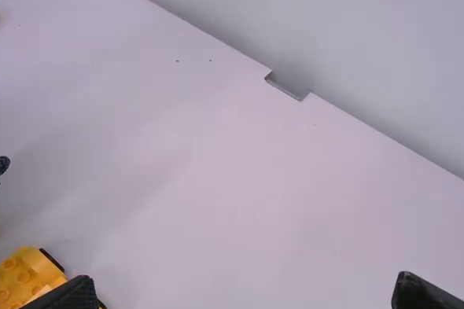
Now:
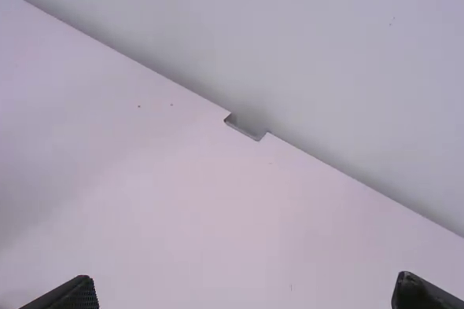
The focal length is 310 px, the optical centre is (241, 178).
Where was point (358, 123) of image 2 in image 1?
[413, 83]
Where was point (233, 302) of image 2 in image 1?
[276, 262]
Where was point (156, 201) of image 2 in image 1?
[198, 159]
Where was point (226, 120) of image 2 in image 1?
[267, 78]
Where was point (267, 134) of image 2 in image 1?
[310, 93]
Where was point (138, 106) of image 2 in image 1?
[177, 61]
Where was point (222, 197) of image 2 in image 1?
[265, 157]
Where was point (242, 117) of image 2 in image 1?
[284, 75]
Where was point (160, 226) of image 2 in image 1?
[202, 184]
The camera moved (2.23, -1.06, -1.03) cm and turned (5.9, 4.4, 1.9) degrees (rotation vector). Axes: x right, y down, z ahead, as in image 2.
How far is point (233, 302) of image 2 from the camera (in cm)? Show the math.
In image 1: (276, 262)
Lens distortion: small
Without the rotation = (276, 262) rotated by (-5.9, -4.4, -1.9) degrees = (256, 296)
Shift in x = 256 - 233 = 23 px
Pixels from centre = 256 - 241 = 15 px
Depth = (focal length * move right - pixels from centre * move ahead) / shift = (310 * 2.23 - 15 * (-1.03)) / 23 = (691.3 - (-15.45)) / 23 = 706.75 / 23 = 30.7 cm
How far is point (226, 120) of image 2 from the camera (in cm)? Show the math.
In image 1: (267, 78)
Lens distortion: small
Without the rotation = (267, 78) rotated by (-5.9, -4.4, -1.9) degrees = (240, 112)
Shift in x = 240 - 226 = 14 px
Pixels from centre = 240 - 241 = -1 px
Depth = (focal length * move right - pixels from centre * move ahead) / shift = (310 * 2.23 - (-1) * (-1.03)) / 14 = (691.3 - 1.03) / 14 = 690.27 / 14 = 49.3 cm
